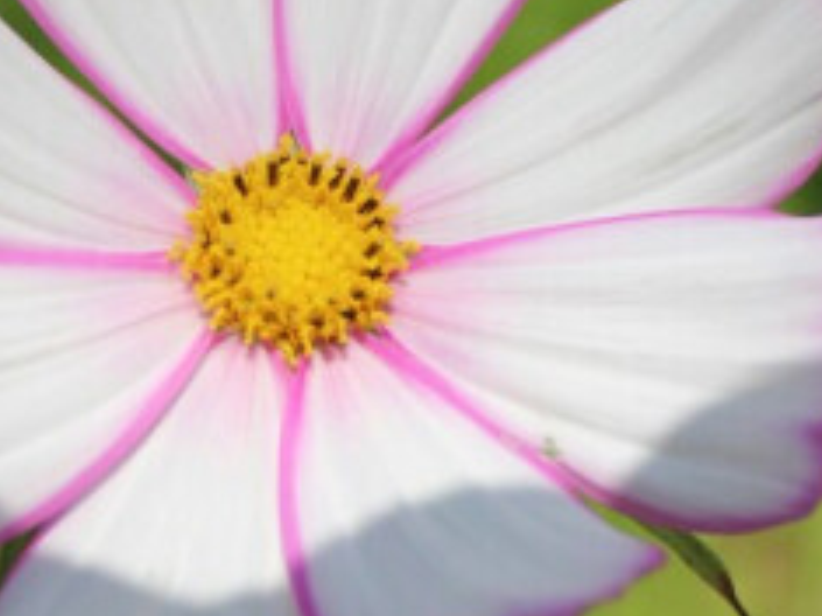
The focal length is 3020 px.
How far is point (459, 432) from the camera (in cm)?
19.1
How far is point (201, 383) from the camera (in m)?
0.20
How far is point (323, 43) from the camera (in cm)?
20.1
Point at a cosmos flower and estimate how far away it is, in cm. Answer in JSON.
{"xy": [278, 215], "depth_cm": 19.8}
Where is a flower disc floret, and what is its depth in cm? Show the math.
Position in the image: (292, 250)
Endpoints: (190, 232), (404, 267)
Size in pixels = √((404 - 190)² + (267 - 232)²) = 217 px
True size ≈ 1.4 cm
Distance from the camera = focal length · true size / size in pixels = 3020 · 1.4 / 217 = 19.5 cm
